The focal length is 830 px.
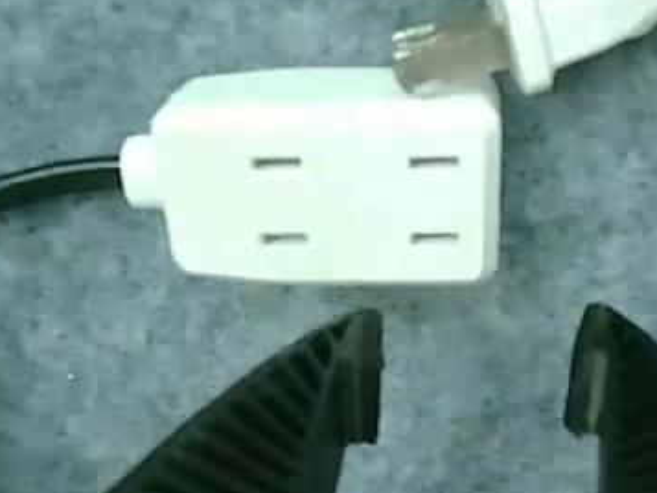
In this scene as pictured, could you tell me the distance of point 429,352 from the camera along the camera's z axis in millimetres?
152

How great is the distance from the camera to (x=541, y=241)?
138 mm

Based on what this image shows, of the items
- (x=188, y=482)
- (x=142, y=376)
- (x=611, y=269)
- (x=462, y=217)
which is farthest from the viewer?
(x=142, y=376)

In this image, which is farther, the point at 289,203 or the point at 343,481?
the point at 343,481

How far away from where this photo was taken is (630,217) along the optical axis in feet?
0.437

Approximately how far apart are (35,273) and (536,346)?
0.290 ft

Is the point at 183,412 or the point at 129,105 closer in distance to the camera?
the point at 129,105

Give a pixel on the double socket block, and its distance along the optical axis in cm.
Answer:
(315, 203), 11.9 cm

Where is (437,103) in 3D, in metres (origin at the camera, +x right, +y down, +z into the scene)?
(0.014, -0.019, 0.110)

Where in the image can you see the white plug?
(571, 28)

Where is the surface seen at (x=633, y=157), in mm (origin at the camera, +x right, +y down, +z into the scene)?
(49, -14, 128)

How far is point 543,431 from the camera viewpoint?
15.7 cm

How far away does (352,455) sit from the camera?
16.6cm

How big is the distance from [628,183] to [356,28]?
5.1 centimetres

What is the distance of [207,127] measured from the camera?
11.6 centimetres

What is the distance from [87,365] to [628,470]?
104mm

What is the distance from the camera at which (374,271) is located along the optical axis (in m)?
0.123

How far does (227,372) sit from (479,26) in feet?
0.277

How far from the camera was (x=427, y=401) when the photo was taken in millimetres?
157
